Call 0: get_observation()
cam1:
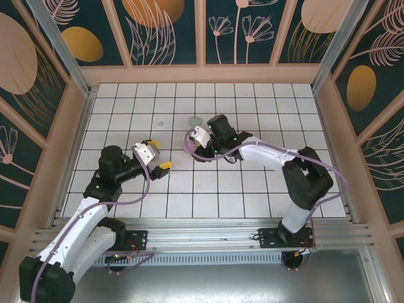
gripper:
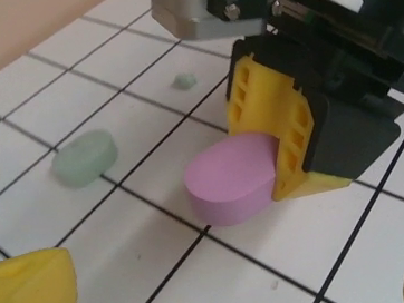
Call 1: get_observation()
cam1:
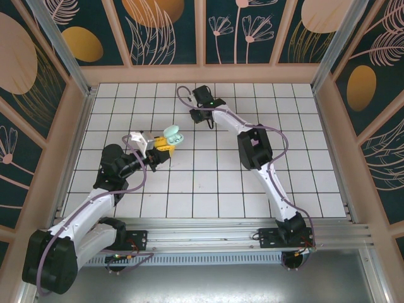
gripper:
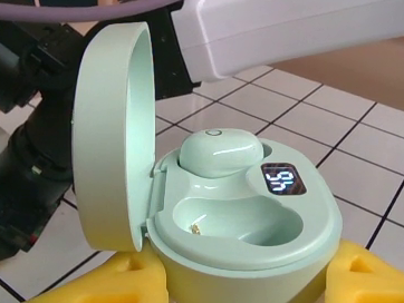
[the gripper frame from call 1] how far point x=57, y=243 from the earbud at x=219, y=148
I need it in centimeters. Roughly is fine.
36
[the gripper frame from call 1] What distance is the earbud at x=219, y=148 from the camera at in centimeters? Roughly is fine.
11
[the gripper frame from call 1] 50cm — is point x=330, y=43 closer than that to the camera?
Yes.
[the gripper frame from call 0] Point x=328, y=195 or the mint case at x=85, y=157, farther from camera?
mint case at x=85, y=157
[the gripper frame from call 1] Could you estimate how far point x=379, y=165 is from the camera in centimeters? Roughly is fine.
57
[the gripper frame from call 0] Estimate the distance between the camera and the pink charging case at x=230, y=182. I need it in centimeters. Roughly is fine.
22
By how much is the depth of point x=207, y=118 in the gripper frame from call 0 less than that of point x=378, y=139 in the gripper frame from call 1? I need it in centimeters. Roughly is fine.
18
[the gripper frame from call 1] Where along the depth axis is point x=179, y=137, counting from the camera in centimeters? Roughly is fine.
60
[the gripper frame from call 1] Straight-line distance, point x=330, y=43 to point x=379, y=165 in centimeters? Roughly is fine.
36
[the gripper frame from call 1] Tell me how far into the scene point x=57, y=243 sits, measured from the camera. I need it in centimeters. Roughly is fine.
43
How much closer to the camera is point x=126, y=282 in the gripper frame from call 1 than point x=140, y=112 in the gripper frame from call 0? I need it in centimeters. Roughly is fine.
40
